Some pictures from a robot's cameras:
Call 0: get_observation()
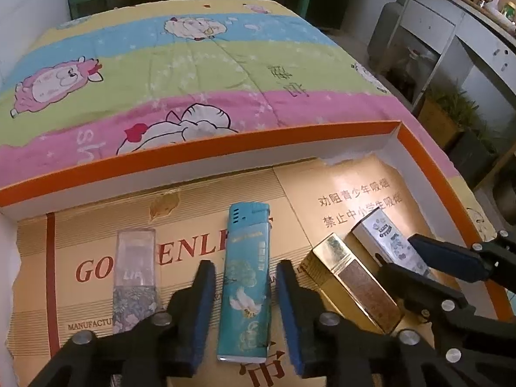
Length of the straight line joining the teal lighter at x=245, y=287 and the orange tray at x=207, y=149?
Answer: 3.0 inches
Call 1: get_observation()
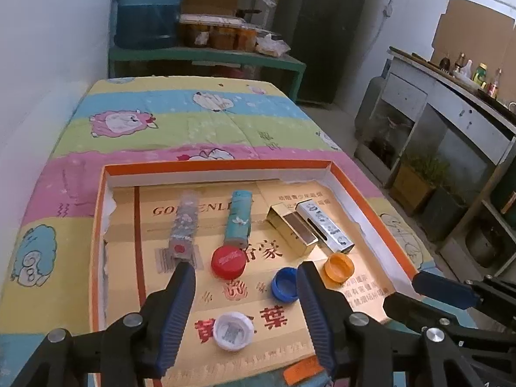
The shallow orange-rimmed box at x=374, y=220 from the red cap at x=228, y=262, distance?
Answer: 7.3 inches
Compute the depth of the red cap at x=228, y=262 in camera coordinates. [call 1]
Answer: 8.7 inches
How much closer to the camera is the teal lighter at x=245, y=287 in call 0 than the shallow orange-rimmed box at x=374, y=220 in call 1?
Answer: 7.0 inches
